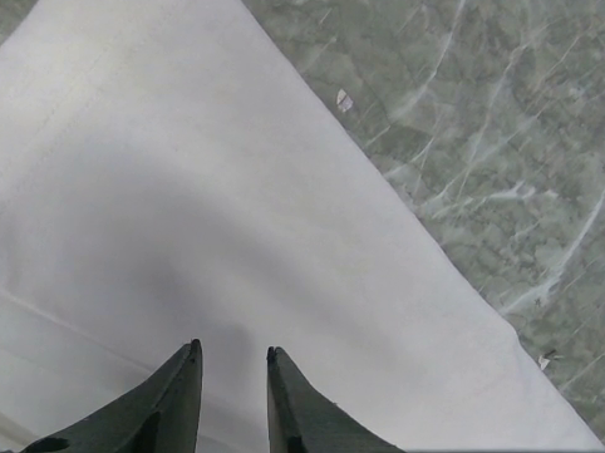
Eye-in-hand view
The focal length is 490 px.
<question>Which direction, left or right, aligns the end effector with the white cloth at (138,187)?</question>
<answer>left</answer>
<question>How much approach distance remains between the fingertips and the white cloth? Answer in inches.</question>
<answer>approximately 1.7 in</answer>
